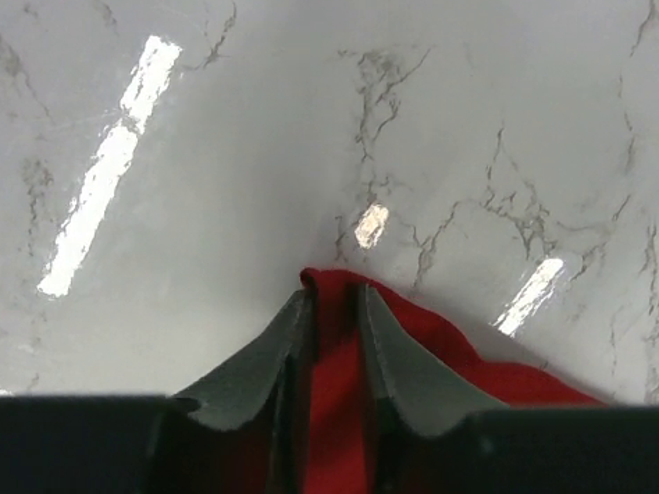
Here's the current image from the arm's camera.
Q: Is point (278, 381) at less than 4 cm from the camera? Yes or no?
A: No
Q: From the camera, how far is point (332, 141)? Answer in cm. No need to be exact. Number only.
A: 14
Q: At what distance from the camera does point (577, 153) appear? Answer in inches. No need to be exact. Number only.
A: 6
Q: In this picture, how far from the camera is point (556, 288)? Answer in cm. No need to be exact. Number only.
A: 16
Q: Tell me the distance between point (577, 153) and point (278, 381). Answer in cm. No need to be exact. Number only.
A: 11
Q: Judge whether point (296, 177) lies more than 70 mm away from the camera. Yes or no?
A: Yes
